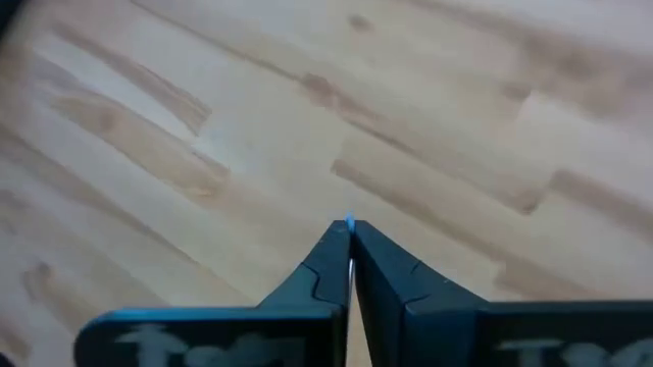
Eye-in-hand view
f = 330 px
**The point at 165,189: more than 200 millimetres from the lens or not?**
Yep.

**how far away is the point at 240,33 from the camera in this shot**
About 31.9 centimetres.

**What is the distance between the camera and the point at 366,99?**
About 28.7 centimetres.

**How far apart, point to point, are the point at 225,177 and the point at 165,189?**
About 6.3 centimetres.

